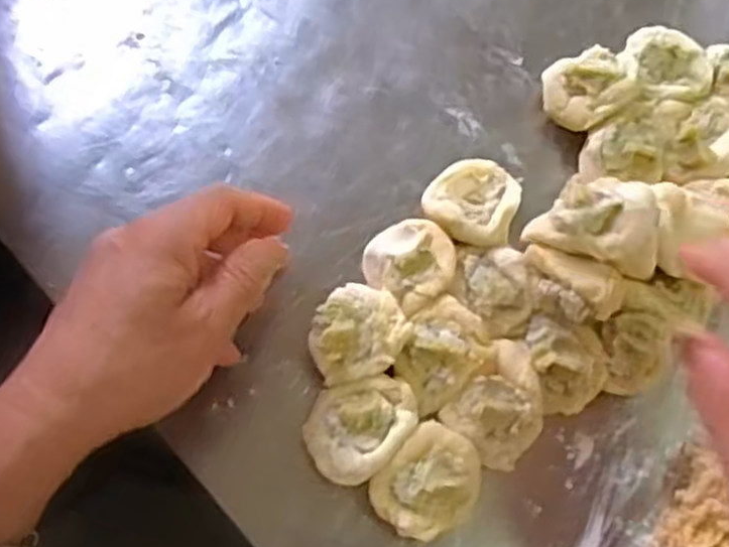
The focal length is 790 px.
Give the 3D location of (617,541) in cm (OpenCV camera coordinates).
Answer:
(12.4, 13.2, 39.1)

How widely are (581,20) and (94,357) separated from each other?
353 mm

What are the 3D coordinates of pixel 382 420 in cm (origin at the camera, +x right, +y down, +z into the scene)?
(0.9, 7.0, 37.5)

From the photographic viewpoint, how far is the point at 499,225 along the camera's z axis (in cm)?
41.0

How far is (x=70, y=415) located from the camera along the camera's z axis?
29.9 centimetres

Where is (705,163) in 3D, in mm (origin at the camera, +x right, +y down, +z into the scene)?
(183, -59, 436)

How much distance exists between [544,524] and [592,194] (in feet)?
0.533

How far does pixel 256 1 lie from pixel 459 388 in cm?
26.7

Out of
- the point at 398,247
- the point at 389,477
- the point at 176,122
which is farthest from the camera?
the point at 176,122

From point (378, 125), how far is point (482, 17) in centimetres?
9.7

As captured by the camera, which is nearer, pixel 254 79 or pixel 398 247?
pixel 398 247

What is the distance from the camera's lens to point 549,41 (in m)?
0.481

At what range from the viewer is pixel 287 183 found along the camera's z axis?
0.444 m

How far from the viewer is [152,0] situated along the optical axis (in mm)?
485

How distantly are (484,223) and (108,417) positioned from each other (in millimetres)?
209

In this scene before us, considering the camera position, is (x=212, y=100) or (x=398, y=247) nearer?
(x=398, y=247)

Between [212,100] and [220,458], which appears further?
[212,100]

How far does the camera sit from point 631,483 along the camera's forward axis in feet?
1.313

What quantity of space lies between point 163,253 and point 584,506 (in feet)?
0.787

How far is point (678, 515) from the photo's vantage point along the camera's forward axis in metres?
0.387

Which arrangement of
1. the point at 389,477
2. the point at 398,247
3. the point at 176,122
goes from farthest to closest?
the point at 176,122 → the point at 398,247 → the point at 389,477

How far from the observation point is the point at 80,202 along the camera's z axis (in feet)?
1.419

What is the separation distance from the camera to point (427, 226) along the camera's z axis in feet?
1.363
